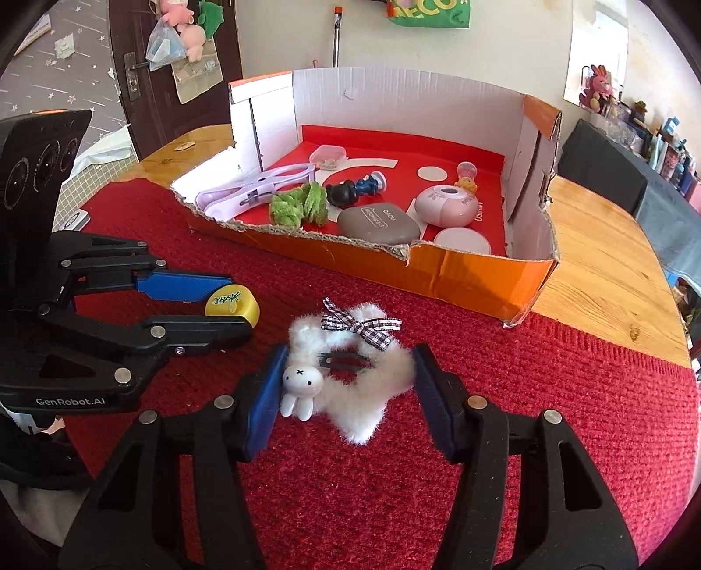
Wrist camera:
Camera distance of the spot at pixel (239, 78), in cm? That's 122.8 centimeters.
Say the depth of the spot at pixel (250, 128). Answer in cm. The depth is 25.0 centimeters.
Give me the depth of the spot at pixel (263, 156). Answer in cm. Roughly 28.0 centimeters from the viewpoint.
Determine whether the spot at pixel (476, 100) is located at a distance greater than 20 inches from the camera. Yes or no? No
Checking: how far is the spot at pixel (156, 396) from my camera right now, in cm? Roughly 11.8 centimeters from the viewpoint.
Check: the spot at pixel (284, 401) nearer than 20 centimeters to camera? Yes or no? Yes
